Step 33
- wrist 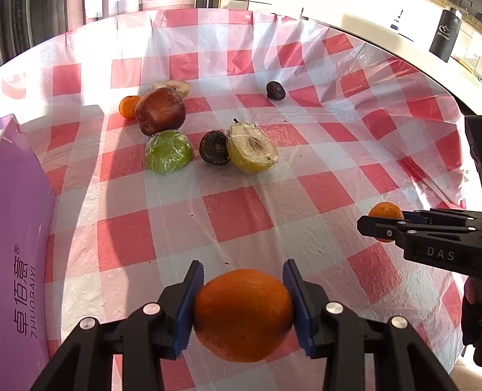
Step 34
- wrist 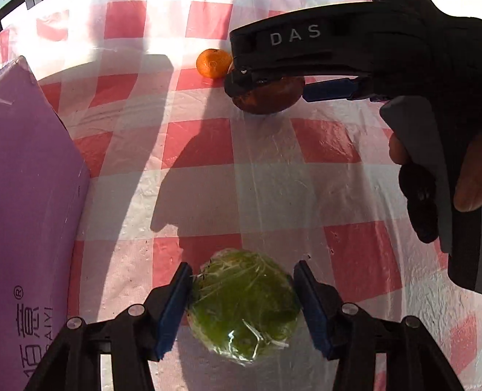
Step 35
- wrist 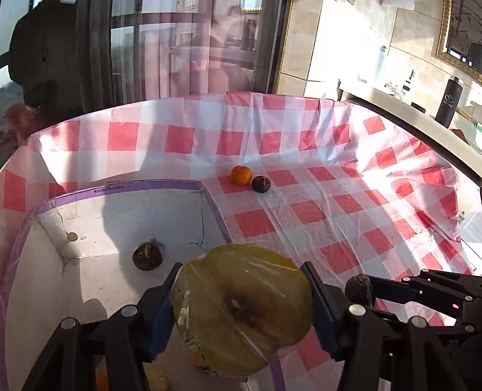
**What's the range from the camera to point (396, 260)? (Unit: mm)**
Roughly 345 mm

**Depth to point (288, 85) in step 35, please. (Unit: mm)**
Roughly 648 mm

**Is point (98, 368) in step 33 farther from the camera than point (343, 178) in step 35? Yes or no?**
No

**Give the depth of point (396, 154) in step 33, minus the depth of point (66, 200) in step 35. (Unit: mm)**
119 mm

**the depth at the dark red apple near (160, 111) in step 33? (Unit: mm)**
Roughly 240 mm

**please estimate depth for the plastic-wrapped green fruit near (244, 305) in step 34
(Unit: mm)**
Roughly 86 mm

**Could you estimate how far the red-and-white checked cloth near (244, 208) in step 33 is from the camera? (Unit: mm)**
Roughly 225 mm

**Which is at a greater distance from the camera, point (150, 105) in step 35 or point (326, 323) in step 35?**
Point (150, 105) in step 35

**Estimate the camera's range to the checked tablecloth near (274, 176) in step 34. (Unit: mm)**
Roughly 167 mm

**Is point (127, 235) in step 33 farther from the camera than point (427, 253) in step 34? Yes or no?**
Yes

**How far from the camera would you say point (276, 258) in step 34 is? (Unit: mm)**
Roughly 134 mm

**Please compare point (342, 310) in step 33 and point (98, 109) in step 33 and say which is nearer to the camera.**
Point (342, 310) in step 33

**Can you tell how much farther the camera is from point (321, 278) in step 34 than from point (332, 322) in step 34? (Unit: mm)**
Roughly 60 mm

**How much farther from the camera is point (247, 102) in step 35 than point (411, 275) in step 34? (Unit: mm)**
313 mm

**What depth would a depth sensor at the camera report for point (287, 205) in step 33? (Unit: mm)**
Roughly 234 mm

